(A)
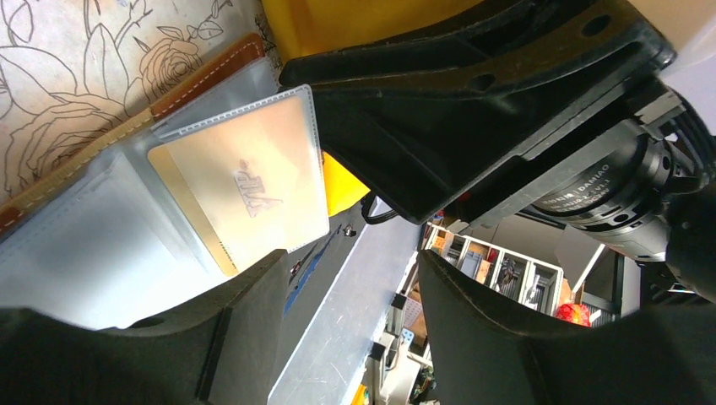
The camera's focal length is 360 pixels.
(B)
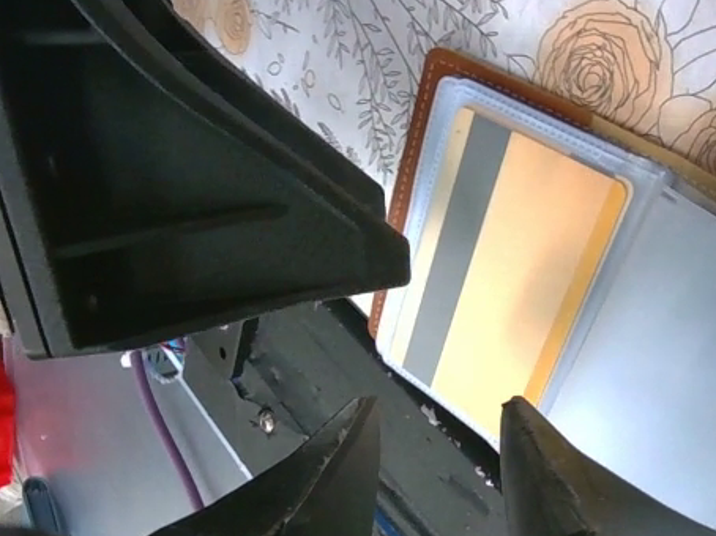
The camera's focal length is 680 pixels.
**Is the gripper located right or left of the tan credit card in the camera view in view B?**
left

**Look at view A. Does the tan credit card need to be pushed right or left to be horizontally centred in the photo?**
right

